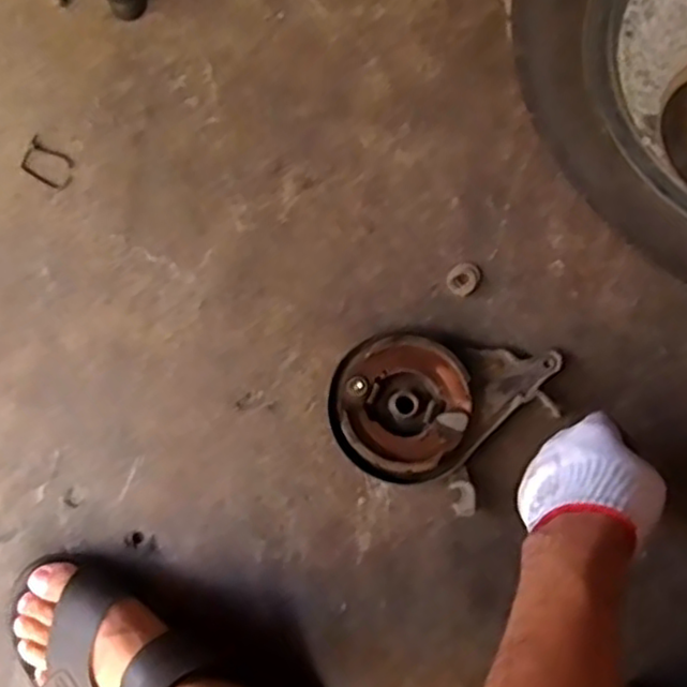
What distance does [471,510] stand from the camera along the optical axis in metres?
0.568

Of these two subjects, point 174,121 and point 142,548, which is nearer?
point 142,548

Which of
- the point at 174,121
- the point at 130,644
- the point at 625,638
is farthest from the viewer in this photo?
the point at 174,121

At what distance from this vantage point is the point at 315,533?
58.0cm

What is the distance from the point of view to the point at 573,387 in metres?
0.608

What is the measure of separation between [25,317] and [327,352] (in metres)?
0.257

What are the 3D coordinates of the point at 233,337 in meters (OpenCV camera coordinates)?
(-0.093, -0.005, 0.605)

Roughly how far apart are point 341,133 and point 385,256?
0.122 meters

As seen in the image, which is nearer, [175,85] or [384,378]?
[384,378]

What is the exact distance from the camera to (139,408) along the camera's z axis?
1.946ft

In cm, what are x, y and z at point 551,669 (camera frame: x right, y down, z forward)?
(8.9, 14.0, 31.1)

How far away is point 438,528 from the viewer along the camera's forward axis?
0.580 m

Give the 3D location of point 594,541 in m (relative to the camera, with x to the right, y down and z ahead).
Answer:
(0.134, 0.106, 0.388)

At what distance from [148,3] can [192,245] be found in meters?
0.238

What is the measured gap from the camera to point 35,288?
0.616 metres

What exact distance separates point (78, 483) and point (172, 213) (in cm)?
24.0

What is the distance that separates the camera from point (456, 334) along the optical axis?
60.4cm

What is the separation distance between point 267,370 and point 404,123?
25.1cm

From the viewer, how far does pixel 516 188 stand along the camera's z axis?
635 millimetres

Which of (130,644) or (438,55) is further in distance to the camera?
(438,55)

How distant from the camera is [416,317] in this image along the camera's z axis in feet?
1.998

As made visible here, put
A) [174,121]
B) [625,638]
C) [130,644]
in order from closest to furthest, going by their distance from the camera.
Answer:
[130,644]
[625,638]
[174,121]

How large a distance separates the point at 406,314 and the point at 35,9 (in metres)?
0.449
